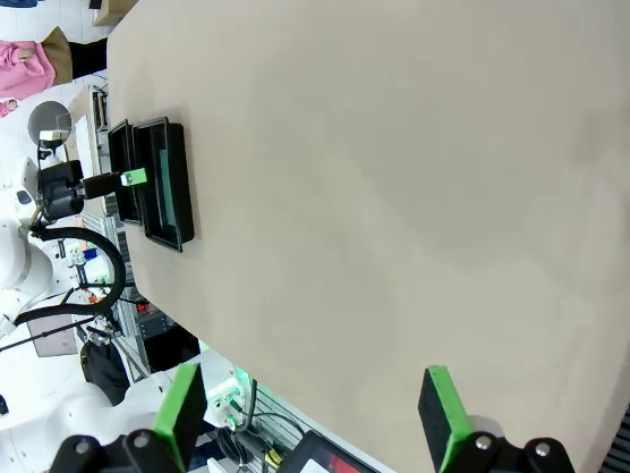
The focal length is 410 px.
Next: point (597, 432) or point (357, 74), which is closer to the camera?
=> Point (597, 432)
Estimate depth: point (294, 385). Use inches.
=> 17.8 inches
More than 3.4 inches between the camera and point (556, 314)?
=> Yes
